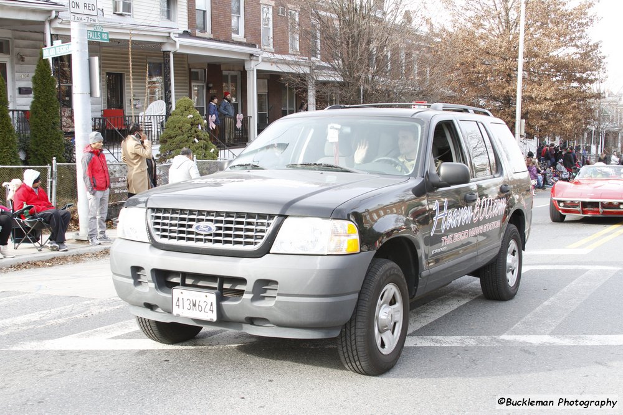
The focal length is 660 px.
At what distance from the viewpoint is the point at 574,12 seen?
1171 inches

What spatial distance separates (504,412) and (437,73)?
19.4 meters

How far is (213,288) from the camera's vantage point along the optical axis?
434cm

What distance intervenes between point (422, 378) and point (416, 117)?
224 centimetres

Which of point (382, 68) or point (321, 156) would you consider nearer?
point (321, 156)

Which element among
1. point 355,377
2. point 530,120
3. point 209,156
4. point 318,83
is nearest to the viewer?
point 355,377

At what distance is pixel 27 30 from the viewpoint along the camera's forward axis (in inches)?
733

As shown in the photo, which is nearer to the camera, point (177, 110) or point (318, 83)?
point (177, 110)

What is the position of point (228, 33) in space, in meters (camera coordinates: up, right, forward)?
(6.87, -3.27, 26.02)

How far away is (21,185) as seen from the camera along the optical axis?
10148 mm

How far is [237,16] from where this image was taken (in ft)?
87.9

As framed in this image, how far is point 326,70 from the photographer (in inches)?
865

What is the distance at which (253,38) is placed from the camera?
2733cm

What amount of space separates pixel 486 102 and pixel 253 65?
42.0 feet

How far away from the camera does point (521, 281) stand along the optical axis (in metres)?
8.24

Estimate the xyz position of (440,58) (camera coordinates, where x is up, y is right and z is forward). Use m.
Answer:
(5.37, 4.64, 23.83)

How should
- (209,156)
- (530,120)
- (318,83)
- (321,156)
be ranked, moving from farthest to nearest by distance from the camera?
(530,120), (318,83), (209,156), (321,156)

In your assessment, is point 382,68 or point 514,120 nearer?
point 382,68

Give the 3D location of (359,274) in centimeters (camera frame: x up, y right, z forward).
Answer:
(-43, 30, 422)

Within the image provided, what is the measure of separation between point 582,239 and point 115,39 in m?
14.1

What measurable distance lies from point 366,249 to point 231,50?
20.6 metres

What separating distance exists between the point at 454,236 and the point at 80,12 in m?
7.55

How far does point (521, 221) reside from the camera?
752 cm
